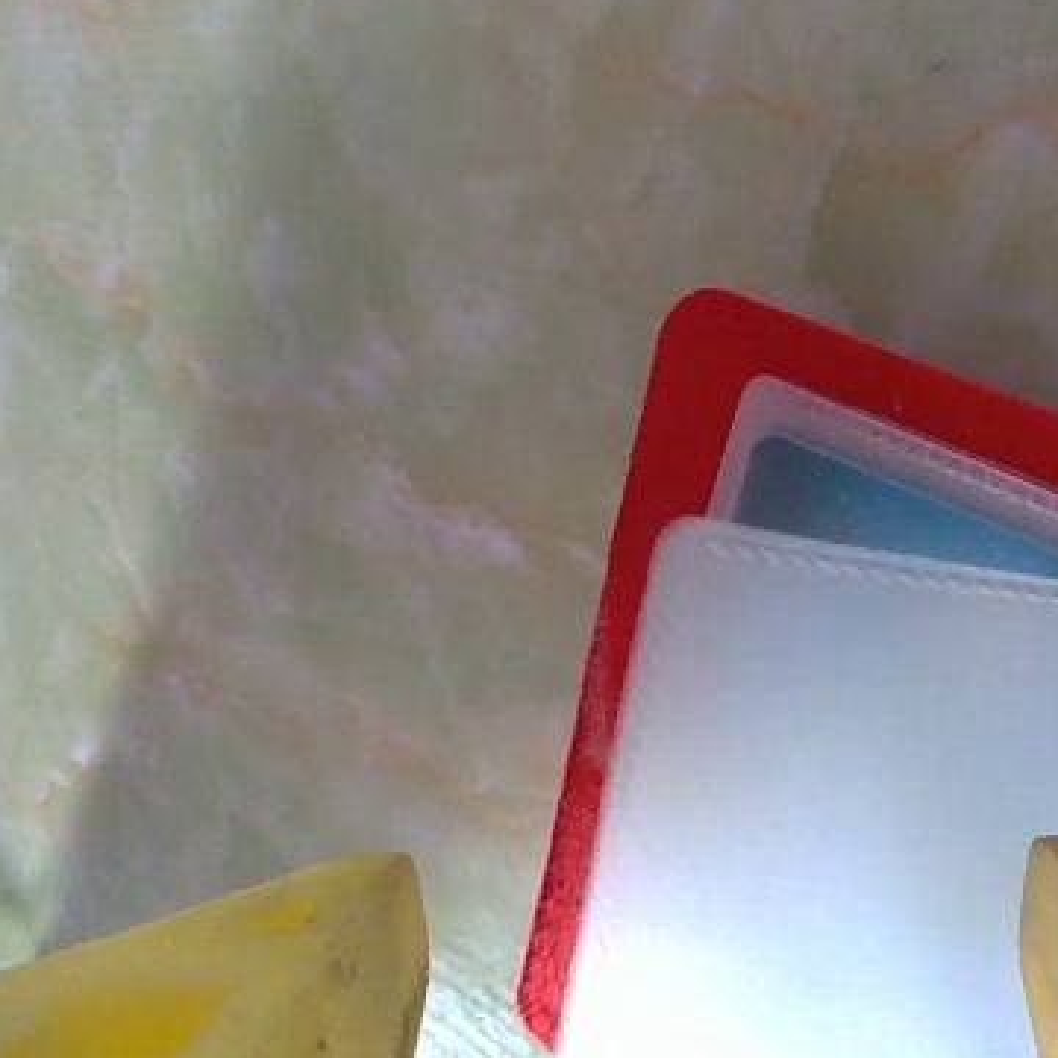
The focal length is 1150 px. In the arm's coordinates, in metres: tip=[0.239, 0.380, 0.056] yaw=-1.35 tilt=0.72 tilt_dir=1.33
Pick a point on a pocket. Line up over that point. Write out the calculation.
Pocket: pixel (930, 836)
Going straight down, the gripper lands at: (920, 767)
Error right in the picture ≈ 0.001 m
Error up in the picture ≈ -0.007 m
Picture right, in the arm's axes = (cos(yaw), sin(yaw)) = (cos(-1.35), sin(-1.35)) = (0.219, -0.976)
Picture up, in the arm's axes = (-sin(yaw), cos(yaw)) = (0.976, 0.219)
Move = error right · picture right + error up · picture up = 0.001 · (0.219, -0.976) + (-0.007) · (0.976, 0.219) = (-0.007, -0.003) m
Target = tip + move = (0.239, 0.380) + (-0.007, -0.003) = (0.232, 0.377) m
Length of the move = √((-0.007)² + (-0.003)²) = 0.008 m
Lined up before moving (within 0.02 m)? 0.008 < 0.02, so yes
